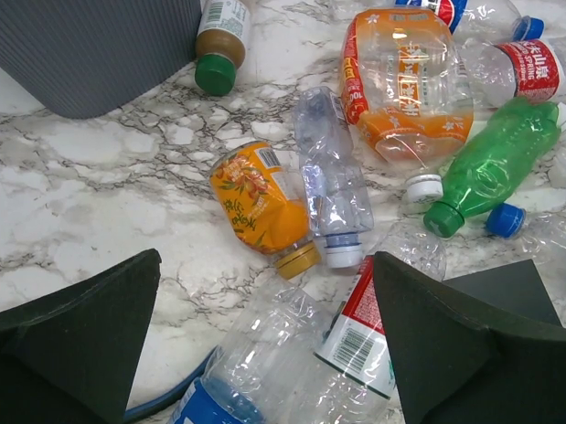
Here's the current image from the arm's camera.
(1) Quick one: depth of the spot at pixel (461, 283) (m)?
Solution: 0.307 m
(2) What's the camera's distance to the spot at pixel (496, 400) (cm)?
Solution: 6.6 cm
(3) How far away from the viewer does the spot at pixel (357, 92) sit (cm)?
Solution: 33.5 cm
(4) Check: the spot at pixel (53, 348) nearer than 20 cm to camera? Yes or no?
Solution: Yes
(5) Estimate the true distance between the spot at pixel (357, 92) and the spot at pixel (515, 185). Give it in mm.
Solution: 165 mm
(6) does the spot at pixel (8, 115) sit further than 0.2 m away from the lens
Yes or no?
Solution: Yes
